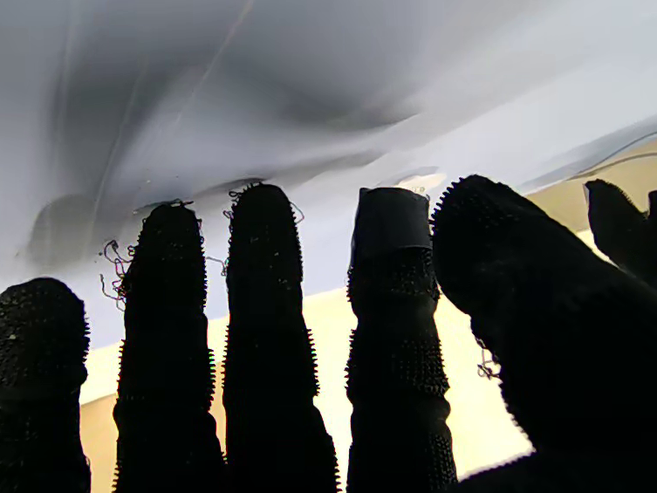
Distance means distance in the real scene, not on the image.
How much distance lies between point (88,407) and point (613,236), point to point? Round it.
around 44 centimeters
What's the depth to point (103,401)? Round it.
around 44 centimeters
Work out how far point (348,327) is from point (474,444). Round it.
around 24 centimeters
